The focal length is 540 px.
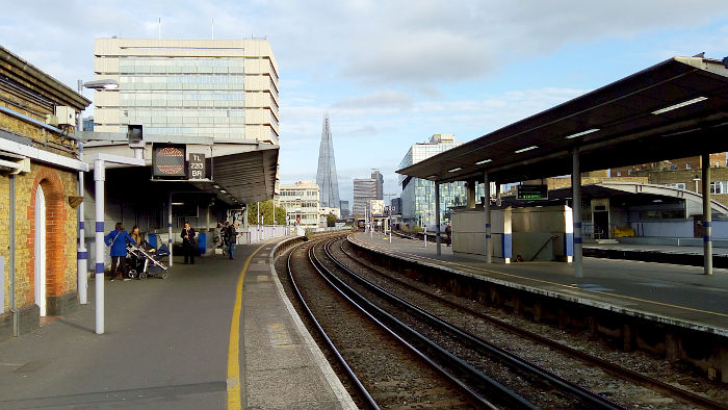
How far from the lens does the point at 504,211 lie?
1950 centimetres

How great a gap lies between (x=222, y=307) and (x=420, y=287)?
9.36m

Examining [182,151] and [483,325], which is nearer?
[483,325]

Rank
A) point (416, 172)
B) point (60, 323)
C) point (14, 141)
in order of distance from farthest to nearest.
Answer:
point (416, 172) → point (60, 323) → point (14, 141)

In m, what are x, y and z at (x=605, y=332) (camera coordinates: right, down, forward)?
(4.41, 2.32, 9.91)

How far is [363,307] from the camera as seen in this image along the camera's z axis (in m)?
14.4

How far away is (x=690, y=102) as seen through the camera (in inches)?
365

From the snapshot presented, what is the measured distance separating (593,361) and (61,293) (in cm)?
889

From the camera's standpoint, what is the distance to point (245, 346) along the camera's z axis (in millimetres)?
7734

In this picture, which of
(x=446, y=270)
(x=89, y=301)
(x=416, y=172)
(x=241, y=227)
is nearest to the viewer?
(x=89, y=301)

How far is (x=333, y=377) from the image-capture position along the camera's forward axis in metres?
6.18

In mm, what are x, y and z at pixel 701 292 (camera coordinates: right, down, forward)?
(7027, 1830, 11312)

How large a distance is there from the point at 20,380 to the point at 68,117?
4.99 meters

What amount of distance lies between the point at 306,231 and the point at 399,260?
5471 cm

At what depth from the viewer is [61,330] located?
8492mm

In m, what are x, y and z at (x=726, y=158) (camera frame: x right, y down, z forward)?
(50.12, -6.40, 75.12)

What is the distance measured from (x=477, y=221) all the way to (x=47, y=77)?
16.6 metres

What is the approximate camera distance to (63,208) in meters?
9.57

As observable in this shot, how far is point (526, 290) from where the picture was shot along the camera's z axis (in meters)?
12.3

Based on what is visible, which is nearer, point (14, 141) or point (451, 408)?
point (451, 408)

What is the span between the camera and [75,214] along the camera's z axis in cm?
1019

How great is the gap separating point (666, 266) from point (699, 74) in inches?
484

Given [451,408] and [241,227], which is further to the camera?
[241,227]
